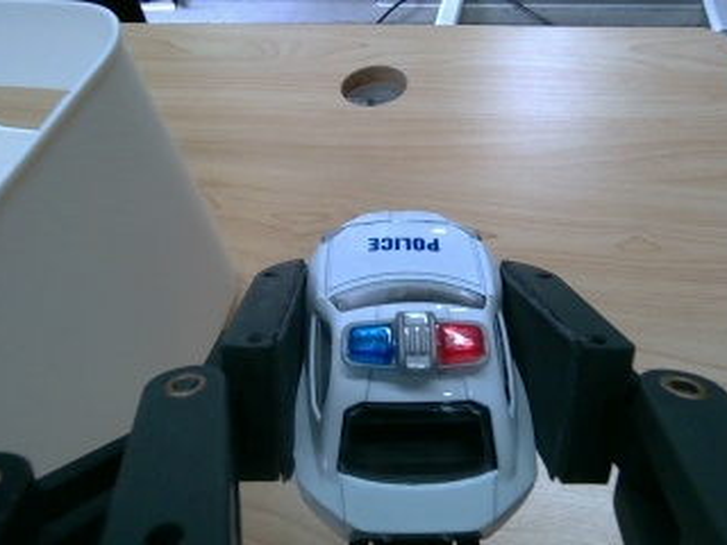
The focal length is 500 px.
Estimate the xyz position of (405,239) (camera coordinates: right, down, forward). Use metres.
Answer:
(0.007, -0.006, 0.085)

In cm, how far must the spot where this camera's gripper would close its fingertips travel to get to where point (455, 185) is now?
20.4

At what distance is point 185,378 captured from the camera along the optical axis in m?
0.066

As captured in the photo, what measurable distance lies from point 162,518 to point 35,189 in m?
0.115

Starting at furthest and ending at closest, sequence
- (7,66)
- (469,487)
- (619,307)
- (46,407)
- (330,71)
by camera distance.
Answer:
(330,71) → (619,307) → (7,66) → (46,407) → (469,487)

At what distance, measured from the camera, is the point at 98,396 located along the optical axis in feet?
0.546

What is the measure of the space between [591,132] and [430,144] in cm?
10.2

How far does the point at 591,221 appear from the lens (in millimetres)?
274

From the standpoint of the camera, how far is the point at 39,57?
19.3cm

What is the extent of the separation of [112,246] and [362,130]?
0.708ft

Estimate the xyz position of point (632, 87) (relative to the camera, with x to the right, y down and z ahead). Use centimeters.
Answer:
(18.3, -12.6, 33.4)

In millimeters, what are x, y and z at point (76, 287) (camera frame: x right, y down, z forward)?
(-87, 4, 148)

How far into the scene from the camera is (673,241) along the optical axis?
0.261 metres

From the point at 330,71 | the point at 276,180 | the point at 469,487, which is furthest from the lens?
the point at 330,71

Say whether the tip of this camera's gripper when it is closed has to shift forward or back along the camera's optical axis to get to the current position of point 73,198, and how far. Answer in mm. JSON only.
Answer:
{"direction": "forward", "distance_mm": 29}

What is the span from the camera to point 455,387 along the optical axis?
0.213 feet

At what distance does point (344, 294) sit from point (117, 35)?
130mm

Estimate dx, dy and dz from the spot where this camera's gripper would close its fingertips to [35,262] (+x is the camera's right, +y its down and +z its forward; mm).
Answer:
(-96, -9, 19)

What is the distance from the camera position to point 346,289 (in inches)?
3.02

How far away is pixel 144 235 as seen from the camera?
17.7 cm

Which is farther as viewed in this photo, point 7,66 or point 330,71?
point 330,71

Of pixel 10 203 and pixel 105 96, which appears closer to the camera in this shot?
pixel 10 203

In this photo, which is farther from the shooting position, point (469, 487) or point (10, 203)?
point (10, 203)

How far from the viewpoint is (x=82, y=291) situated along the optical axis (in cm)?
15.1

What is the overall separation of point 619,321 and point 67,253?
9.15 inches

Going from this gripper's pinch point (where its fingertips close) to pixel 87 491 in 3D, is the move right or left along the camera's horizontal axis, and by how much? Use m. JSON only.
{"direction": "left", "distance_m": 0.043}
